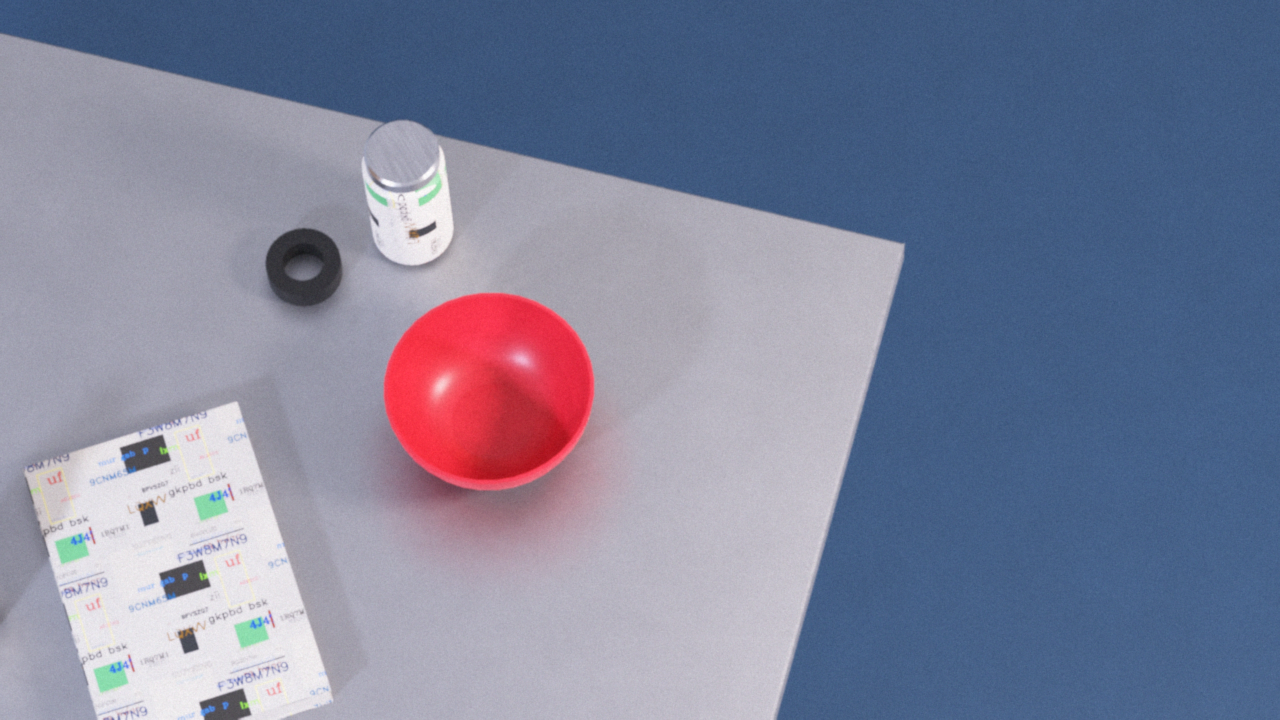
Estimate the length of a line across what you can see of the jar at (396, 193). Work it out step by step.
True span ≈ 6.1 cm
Edge pixels: (367, 198), (447, 185)
Span in the image = √((447 - 367)² + (198 - 185)²) = 81 px
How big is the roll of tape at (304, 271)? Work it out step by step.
True span ≈ 6.2 cm
Edge pixels: (295, 229), (312, 304)
Span in the image = √((312 - 295)² + (304 - 229)²) = 77 px
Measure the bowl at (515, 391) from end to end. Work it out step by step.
True span ≈ 15.7 cm
Edge pixels: (384, 391), (593, 391)
Span in the image = 593 - 384 = 209 px
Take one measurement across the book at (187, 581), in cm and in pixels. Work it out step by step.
True span ≈ 16.8 cm
Edge pixels: (68, 619), (285, 551)
Span in the image = √((285 - 68)² + (619 - 551)²) = 227 px
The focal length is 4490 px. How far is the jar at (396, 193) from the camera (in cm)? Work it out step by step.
Distance from the camera = focal length × true span / span in the image = 4490 × 6.1 / 81 = 338.1 cm
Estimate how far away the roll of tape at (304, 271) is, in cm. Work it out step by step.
Distance from the camera = focal length × true span / span in the image = 4490 × 6.2 / 77 = 361.5 cm
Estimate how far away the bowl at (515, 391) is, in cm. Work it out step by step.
Distance from the camera = focal length × true span / span in the image = 4490 × 15.7 / 209 = 337.3 cm
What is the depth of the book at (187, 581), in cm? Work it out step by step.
Distance from the camera = focal length × true span / span in the image = 4490 × 16.8 / 227 = 332.3 cm
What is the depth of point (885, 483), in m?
4.339
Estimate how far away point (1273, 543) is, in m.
4.304
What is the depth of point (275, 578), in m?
3.326
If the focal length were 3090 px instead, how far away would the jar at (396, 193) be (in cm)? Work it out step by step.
Distance from the camera = focal length × true span / span in the image = 3090 × 6.1 / 81 = 232.7 cm
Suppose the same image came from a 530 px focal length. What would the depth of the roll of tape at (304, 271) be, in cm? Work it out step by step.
Distance from the camera = focal length × true span / span in the image = 530 × 6.2 / 77 = 42.7 cm
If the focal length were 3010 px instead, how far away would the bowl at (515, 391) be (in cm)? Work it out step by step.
Distance from the camera = focal length × true span / span in the image = 3010 × 15.7 / 209 = 226.1 cm
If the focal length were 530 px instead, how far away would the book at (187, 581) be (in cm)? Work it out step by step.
Distance from the camera = focal length × true span / span in the image = 530 × 16.8 / 227 = 39.2 cm
